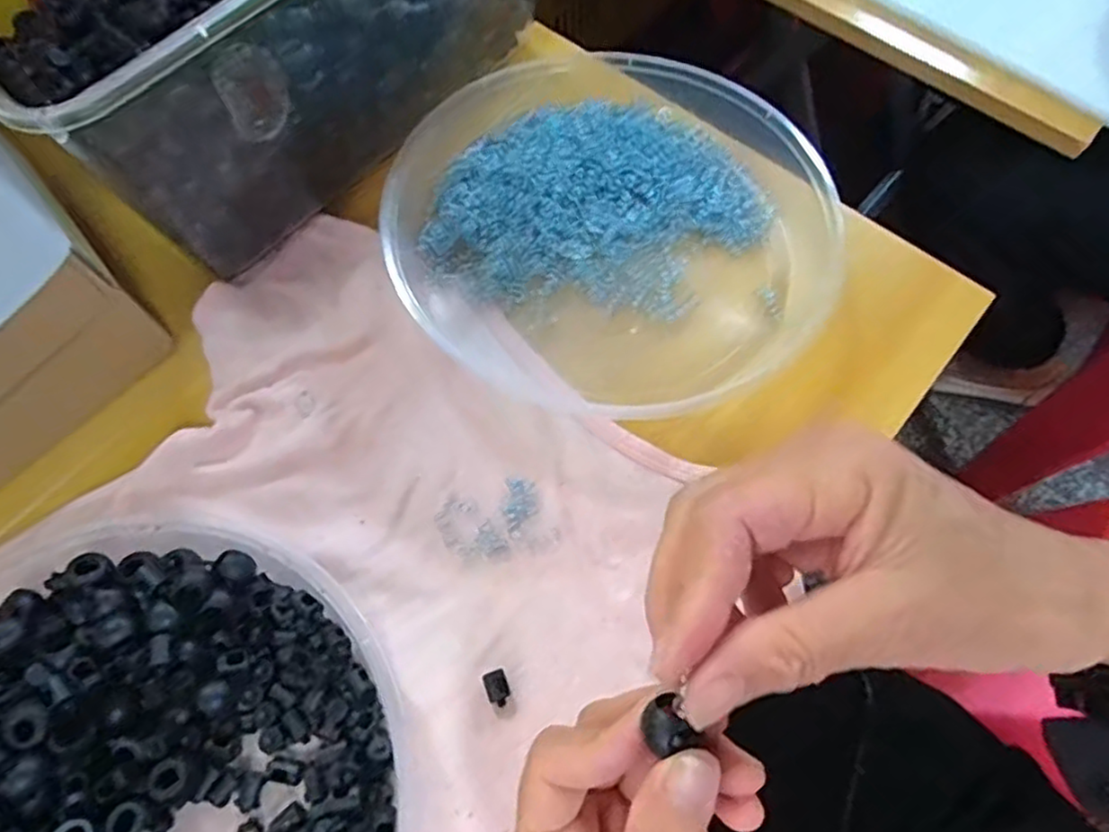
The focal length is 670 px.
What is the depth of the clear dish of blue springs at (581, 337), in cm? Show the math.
Edges: (379, 234), (844, 234)
Real size: about 25.6 cm
Size in pixels = 844 - 379 = 465 px
Depth = focal length * real size / size in pixels = 670 * 25.6 / 465 = 36.9 cm
